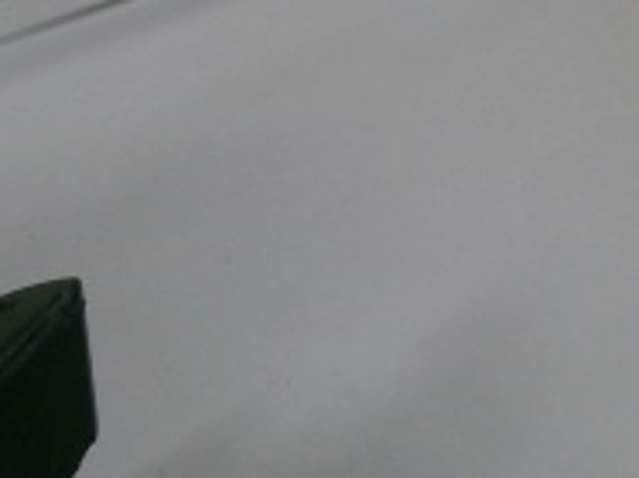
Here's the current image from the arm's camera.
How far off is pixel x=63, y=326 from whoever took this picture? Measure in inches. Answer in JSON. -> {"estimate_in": 3}
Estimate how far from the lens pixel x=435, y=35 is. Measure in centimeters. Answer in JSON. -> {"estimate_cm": 21}
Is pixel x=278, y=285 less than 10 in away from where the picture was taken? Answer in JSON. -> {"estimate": true}
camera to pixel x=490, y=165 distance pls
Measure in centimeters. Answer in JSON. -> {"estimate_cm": 18}
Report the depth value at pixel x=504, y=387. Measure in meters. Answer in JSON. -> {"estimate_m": 0.14}
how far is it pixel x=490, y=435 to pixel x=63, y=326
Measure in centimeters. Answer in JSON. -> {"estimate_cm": 8}
